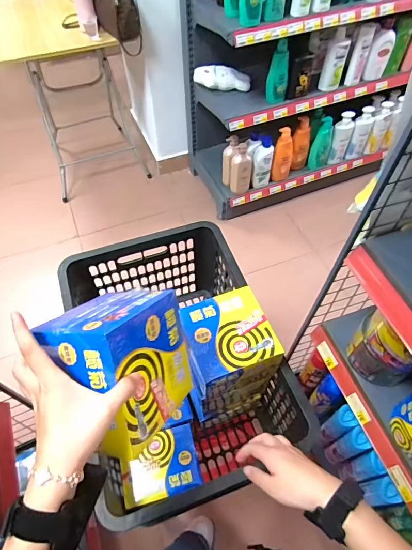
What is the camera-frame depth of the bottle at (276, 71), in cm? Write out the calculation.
Edges: (281, 39), (274, 104)
True span across the view ≈ 24.3 cm
Span in the image = √((281 − 274)² + (104 − 39)²) = 65 px
Focal length ≈ 360 px
Depth = focal length × true span / span in the image = 360 × 24.3 / 65 = 134.6 cm
